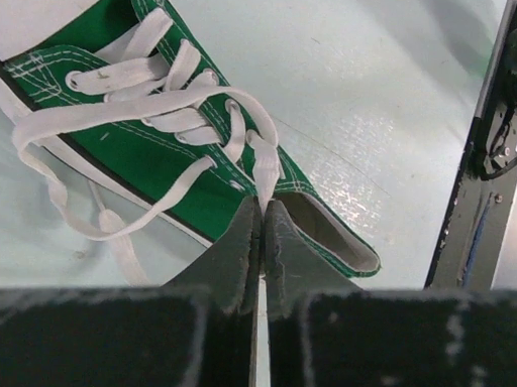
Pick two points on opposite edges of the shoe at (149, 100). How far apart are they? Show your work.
True span ≈ 9.8 cm
Opposite edges: (46, 180), (207, 56)
Span in pixels = √((207 - 46)² + (180 - 56)²) = 203 px
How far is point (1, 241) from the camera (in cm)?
20.2
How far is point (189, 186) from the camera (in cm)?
20.6
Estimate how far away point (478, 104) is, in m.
0.471
